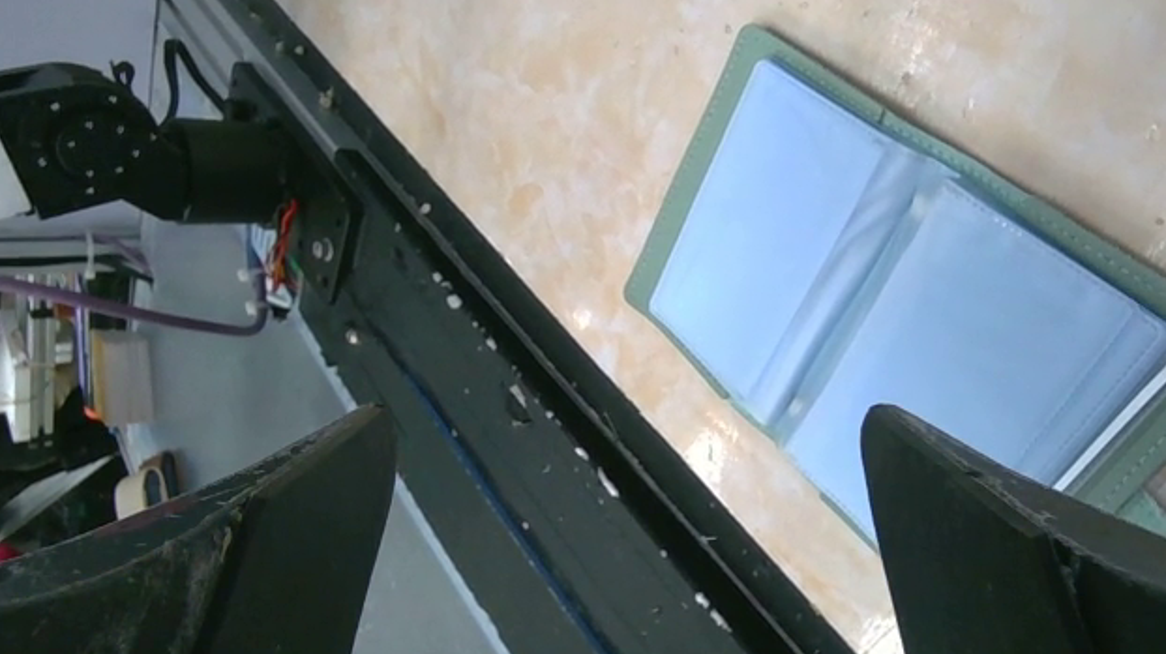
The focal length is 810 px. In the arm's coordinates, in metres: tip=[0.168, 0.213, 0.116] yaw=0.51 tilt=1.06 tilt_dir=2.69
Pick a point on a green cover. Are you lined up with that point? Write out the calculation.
Green cover: pixel (1108, 482)
Where the gripper would land if lowered vertically: (888, 369)
Gap right in the image ~ 0.054 m
Gap up in the image ~ -0.020 m
Image right, in the arm's axes = (cos(yaw), sin(yaw)) = (cos(0.51), sin(0.51)) = (0.873, 0.488)
Image up, in the arm's axes = (-sin(yaw), cos(yaw)) = (-0.488, 0.873)
Move = gap right * image right + gap up * image up = 0.054 * (0.873, 0.488) + (-0.020) * (-0.488, 0.873) = (0.057, 0.009) m
New position = tip + move = (0.168, 0.213) + (0.057, 0.009) = (0.225, 0.222) m
Length of the move = sqrt(0.057**2 + 0.009**2) = 0.058 m
Lined up (within 0.02 m)? 0.058 >= 0.02, so no
